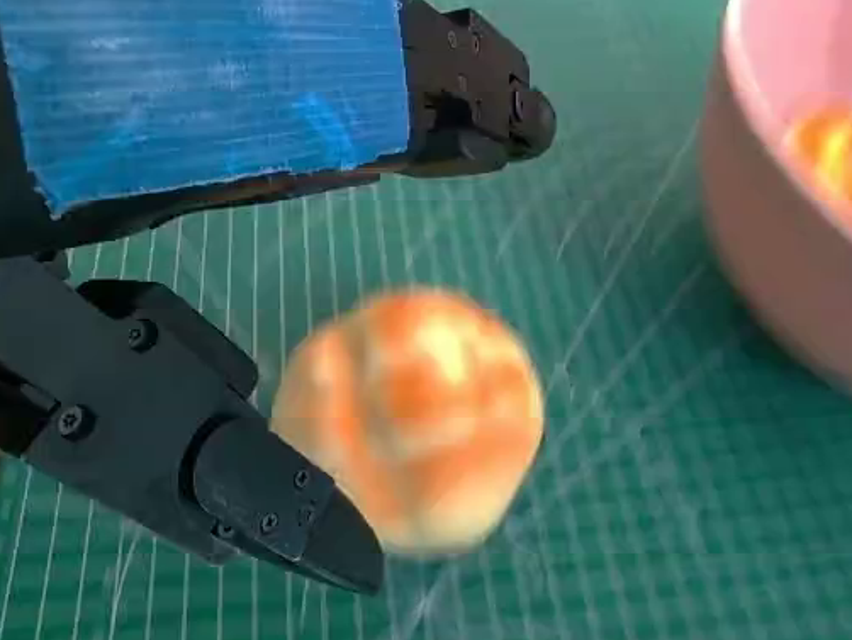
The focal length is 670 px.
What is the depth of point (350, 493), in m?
0.157
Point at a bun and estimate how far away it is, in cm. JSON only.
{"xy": [411, 416], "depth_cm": 15.8}
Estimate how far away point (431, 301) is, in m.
0.177
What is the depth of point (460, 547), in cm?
17.8
